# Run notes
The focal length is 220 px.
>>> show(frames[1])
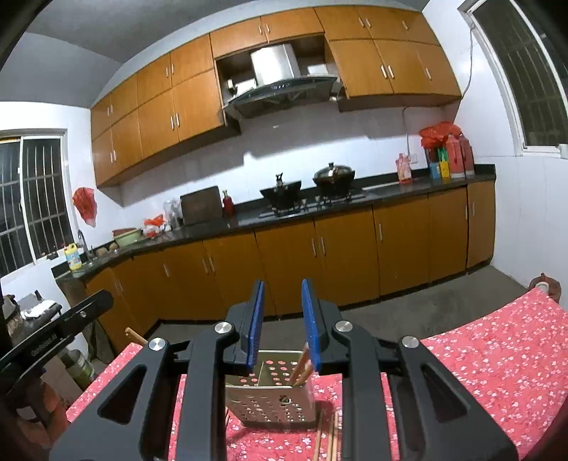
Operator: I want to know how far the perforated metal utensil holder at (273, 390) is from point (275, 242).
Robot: The distance from the perforated metal utensil holder at (273, 390) to point (275, 242) is 1.19 meters.
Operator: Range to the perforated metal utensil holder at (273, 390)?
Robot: From the lens, the perforated metal utensil holder at (273, 390) is about 0.21 meters away.
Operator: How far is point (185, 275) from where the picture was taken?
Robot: From the lens, point (185, 275) is about 1.53 meters away.
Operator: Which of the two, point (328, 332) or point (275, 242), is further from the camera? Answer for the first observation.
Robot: Of point (328, 332) and point (275, 242), the one with the larger depth is point (275, 242).
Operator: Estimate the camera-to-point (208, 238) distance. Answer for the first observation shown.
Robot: From where the picture was taken, point (208, 238) is about 1.43 meters away.
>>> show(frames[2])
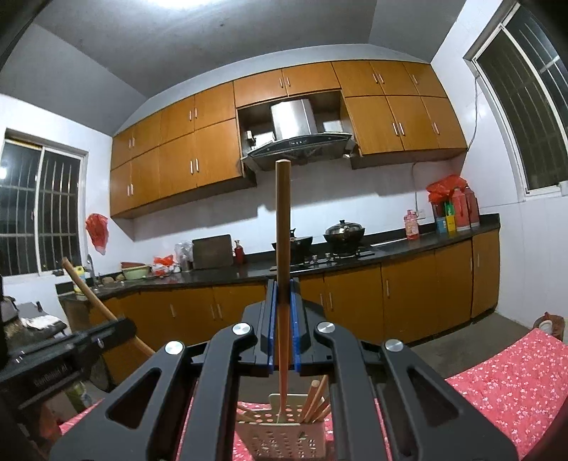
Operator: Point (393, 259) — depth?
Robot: Looking through the camera, point (393, 259) is about 1.28 meters away.
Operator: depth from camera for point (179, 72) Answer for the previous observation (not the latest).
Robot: The estimated depth of point (179, 72) from the camera is 1.34 meters.
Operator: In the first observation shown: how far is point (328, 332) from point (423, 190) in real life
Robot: Between point (423, 190) and point (328, 332), the distance is 1.49 meters.
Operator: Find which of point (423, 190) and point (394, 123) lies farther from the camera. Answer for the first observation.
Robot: Between point (394, 123) and point (423, 190), the one that lies farther from the camera is point (394, 123).
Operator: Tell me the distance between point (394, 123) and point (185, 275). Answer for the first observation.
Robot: Going straight from point (394, 123) to point (185, 275) covers 2.18 meters.
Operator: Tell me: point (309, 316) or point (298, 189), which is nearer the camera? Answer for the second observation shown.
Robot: Between point (309, 316) and point (298, 189), the one that comes first in depth is point (309, 316).
